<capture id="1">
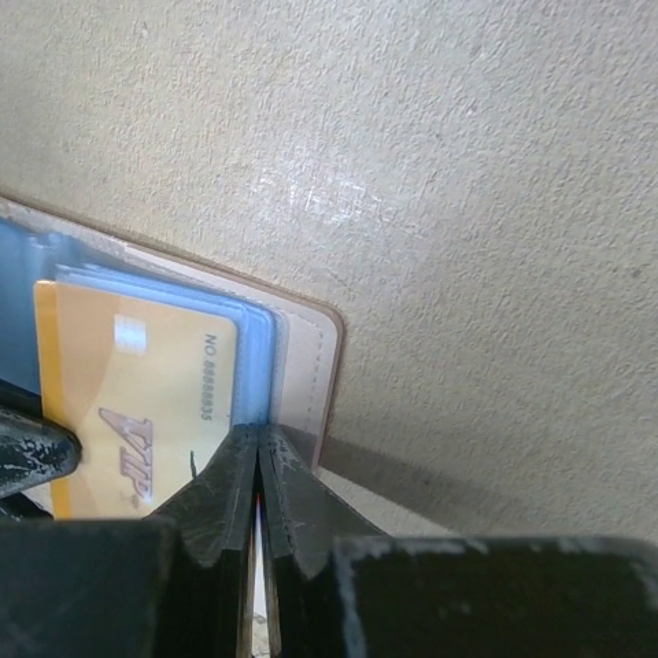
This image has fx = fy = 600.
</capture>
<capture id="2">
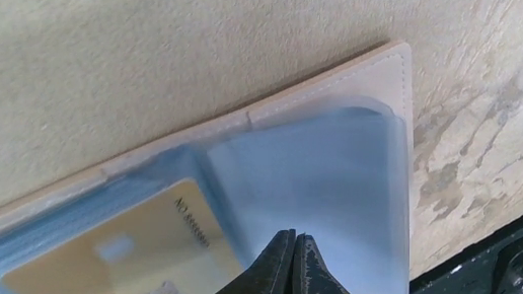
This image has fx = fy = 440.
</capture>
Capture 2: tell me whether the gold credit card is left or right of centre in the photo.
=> Left.
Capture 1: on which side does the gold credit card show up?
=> Left.
